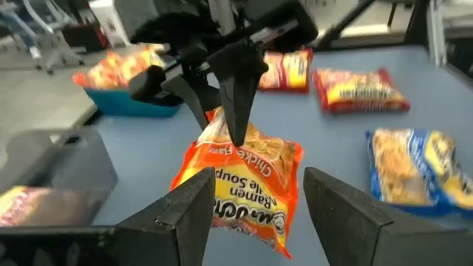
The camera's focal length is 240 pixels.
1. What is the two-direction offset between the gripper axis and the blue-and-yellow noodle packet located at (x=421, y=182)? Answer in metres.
Right: 0.191 metres / down: 0.082 metres.
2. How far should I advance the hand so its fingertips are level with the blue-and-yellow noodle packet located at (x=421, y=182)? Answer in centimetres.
13.2 centimetres.
